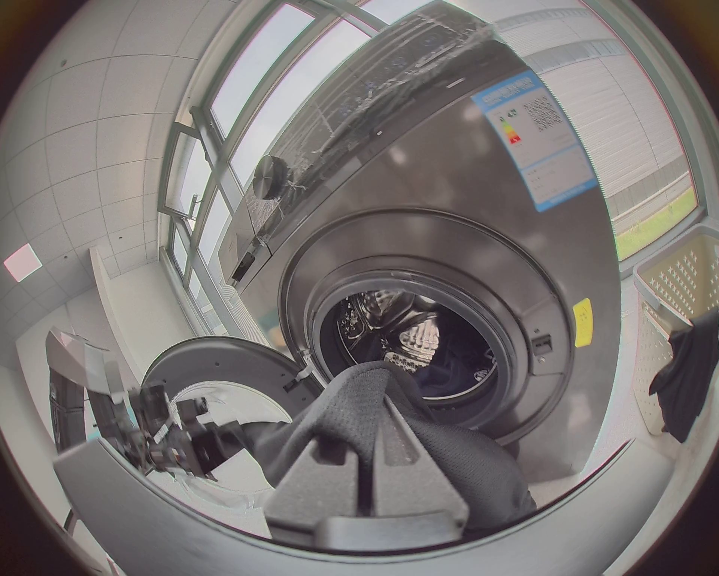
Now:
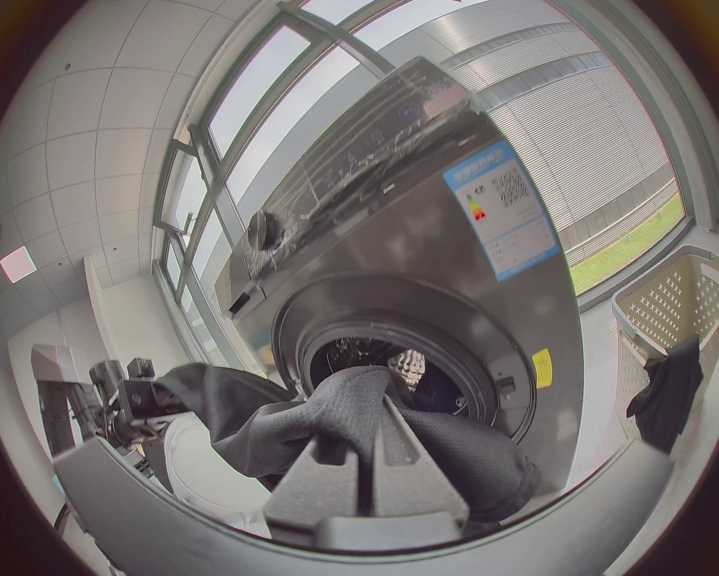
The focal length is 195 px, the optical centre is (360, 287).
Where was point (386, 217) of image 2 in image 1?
[410, 143]
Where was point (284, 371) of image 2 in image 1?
[292, 342]
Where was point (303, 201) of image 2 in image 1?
[315, 136]
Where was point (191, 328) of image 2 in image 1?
[200, 315]
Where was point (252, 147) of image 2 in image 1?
[256, 124]
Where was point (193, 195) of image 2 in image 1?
[198, 178]
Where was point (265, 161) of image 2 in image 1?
[269, 137]
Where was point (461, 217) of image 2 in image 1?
[495, 139]
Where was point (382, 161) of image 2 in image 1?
[405, 82]
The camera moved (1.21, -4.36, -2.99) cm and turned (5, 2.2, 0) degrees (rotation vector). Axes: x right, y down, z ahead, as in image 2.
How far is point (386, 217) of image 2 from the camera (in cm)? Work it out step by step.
Match in image 1: (410, 143)
Lens distortion: too large to triangulate
Depth by eye ≈ 18.4 cm
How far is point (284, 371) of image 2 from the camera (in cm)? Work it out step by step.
Match in image 1: (292, 342)
Lens distortion: small
Corrected for the turn = (292, 342) rotated by (-5, -2.2, 0) degrees = (281, 362)
Parallax in y = 362 - 371 = -9 px, too small to triangulate
Depth by eye ≈ 38.9 cm
